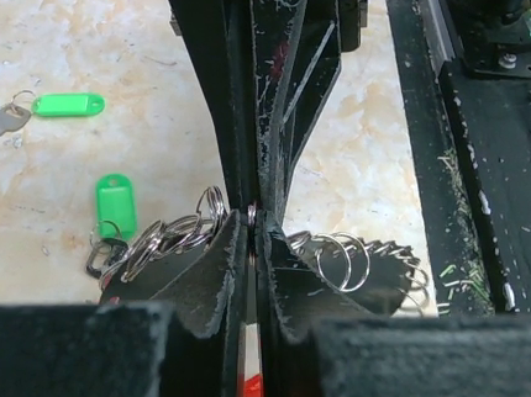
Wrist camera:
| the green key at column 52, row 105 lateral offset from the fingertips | left: 14 cm |
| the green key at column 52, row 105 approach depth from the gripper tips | 16 cm |
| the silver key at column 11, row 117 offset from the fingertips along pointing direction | 15 cm |
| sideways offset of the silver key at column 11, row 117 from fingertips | left: 16 cm |
